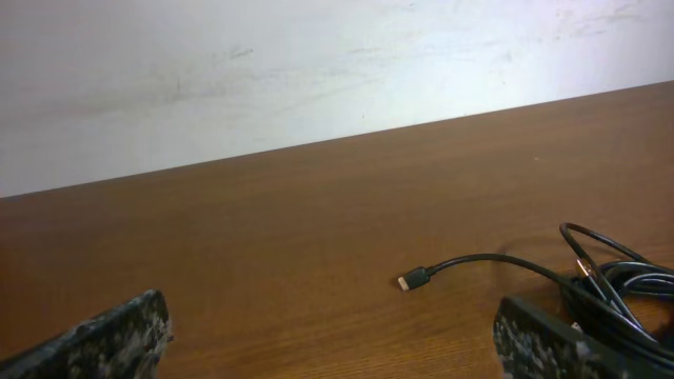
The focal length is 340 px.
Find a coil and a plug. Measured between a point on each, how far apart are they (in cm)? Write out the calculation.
Coil: at (617, 284), depth ≈ 26.2 cm
Plug: at (414, 279), depth ≈ 31.5 cm
Difference in the image plane ≈ 14.7 cm
Depth difference = 31.5 - 26.2 = 5.3 cm
Straight-line distance = sqrt(difference in the image plane^2 + depth difference^2) = sqrt(14.7^2 + 5.3^2) = 15.6 cm
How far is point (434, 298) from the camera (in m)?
0.300
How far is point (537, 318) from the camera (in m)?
0.078
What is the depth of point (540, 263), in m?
0.317
